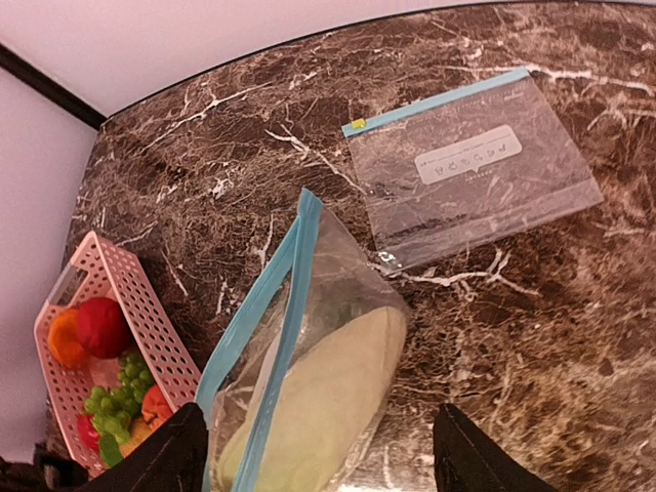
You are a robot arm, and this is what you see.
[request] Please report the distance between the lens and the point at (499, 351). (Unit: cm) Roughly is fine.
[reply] 26
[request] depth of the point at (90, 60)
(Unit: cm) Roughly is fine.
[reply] 52
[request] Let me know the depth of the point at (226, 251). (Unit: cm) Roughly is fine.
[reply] 40
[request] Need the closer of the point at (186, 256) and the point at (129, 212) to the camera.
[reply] point at (186, 256)
